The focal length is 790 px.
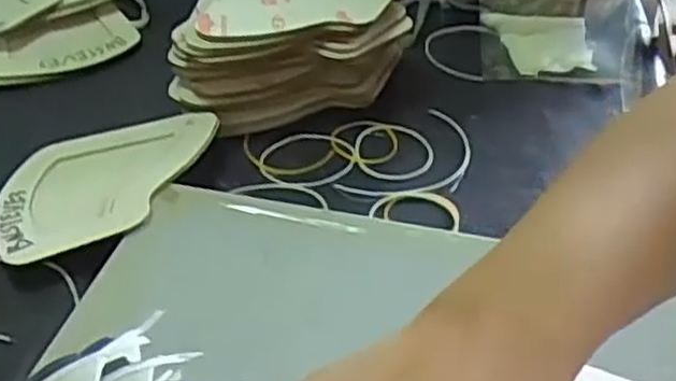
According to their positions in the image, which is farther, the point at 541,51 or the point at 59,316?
the point at 541,51

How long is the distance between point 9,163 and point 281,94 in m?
0.176

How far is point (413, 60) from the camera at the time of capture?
0.606 metres

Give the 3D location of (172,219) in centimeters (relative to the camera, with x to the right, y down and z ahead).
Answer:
(-8.8, 1.5, 42.4)

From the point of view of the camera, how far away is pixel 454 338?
0.662 ft

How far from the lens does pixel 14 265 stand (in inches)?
16.25

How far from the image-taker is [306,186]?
1.575ft

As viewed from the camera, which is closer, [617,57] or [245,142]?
[245,142]

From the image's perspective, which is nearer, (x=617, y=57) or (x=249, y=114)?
(x=249, y=114)

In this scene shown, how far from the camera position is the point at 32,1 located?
0.611 meters

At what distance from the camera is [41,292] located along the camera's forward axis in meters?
0.407

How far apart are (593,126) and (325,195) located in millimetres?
213

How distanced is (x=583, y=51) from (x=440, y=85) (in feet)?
0.392

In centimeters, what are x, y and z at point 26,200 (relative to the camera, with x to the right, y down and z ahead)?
(-17.6, 0.6, 45.0)

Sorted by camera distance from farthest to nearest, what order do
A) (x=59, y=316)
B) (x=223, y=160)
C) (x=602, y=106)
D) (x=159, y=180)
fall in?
1. (x=602, y=106)
2. (x=223, y=160)
3. (x=159, y=180)
4. (x=59, y=316)

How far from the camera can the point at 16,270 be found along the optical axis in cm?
41.3

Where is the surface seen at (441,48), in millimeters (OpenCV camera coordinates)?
(81, -110, 615)

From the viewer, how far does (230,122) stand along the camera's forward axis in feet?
1.702

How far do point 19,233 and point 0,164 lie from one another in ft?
0.277

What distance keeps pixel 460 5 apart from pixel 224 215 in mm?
328

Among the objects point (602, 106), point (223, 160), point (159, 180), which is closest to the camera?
point (159, 180)

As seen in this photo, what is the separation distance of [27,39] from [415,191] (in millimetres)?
314

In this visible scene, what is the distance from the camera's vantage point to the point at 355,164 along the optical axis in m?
0.495
